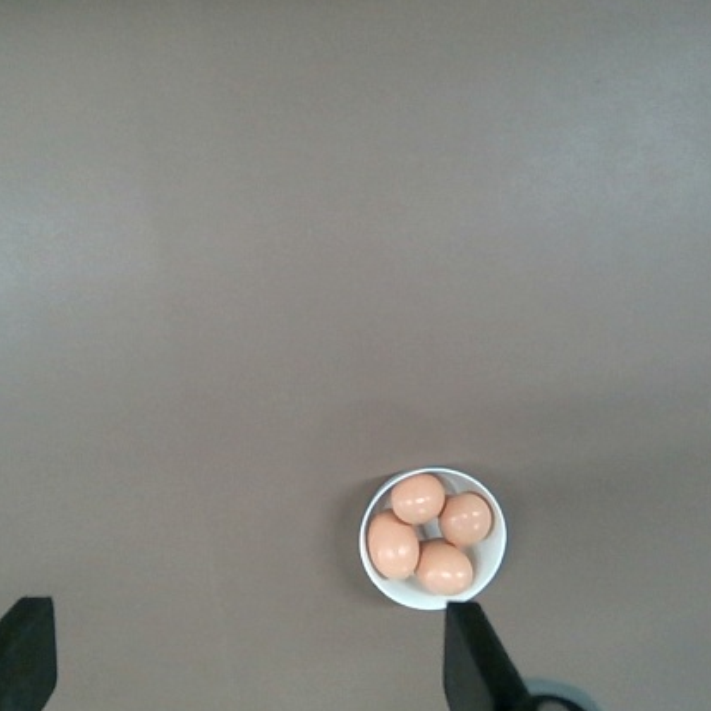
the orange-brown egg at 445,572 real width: 4.3 centimeters
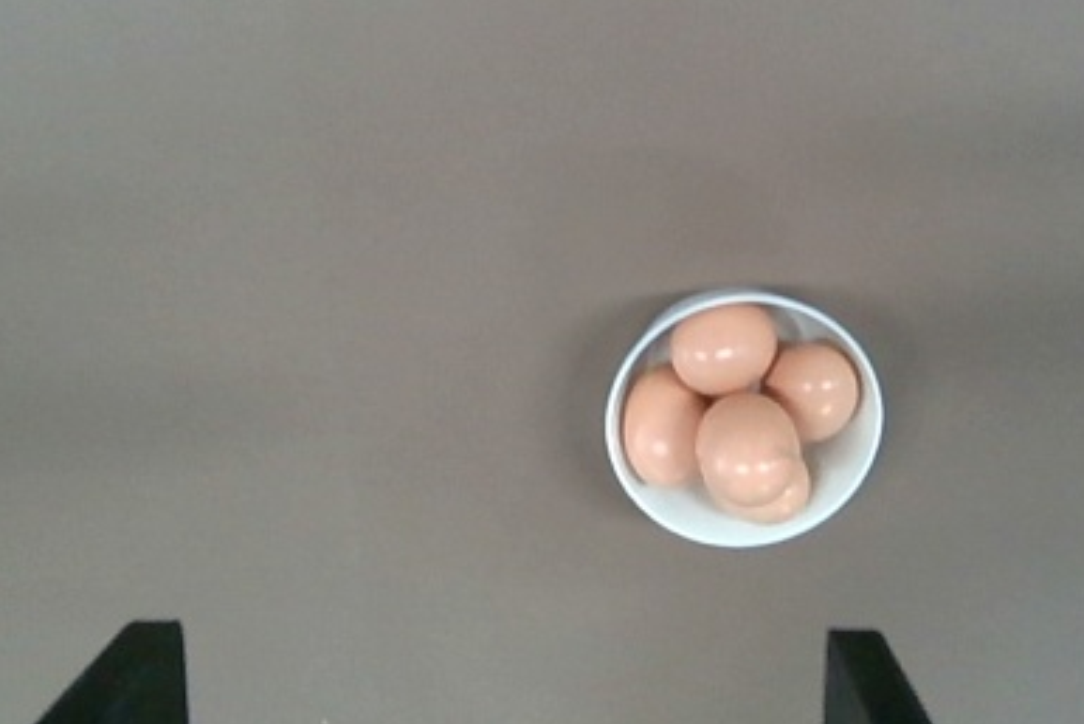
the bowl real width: 12.0 centimeters
